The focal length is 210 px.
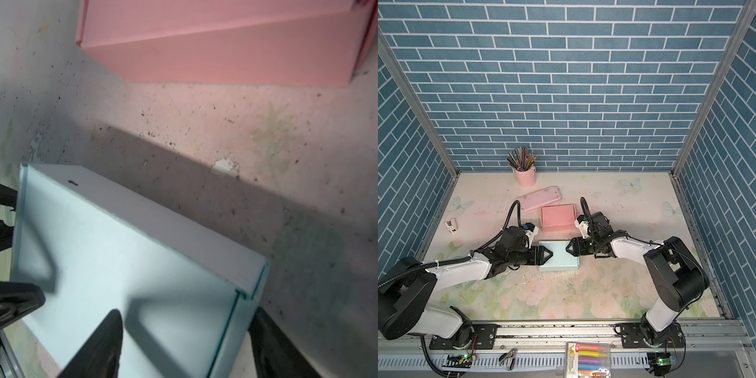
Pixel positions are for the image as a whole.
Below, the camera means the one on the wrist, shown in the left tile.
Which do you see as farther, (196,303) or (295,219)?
(295,219)

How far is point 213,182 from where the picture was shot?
0.131m

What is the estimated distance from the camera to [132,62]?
0.137m

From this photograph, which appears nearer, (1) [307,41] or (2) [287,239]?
(1) [307,41]

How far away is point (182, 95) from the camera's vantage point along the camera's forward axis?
0.477 feet

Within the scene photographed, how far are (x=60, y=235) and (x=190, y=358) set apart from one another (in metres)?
0.091

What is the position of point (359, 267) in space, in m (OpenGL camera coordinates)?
(0.073, -0.032, -0.093)

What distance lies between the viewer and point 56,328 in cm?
12.2

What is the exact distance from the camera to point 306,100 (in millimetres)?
108

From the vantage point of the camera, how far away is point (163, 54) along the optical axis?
0.384 feet

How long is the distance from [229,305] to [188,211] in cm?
6.8

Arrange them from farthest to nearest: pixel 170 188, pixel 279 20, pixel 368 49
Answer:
pixel 170 188
pixel 368 49
pixel 279 20

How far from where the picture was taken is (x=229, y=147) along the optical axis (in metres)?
0.126

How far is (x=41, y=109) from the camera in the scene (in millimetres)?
251

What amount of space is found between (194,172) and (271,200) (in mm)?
49

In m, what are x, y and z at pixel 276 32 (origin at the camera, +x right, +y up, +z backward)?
(0.032, 0.053, -0.081)

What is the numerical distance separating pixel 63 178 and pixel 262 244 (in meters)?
0.122
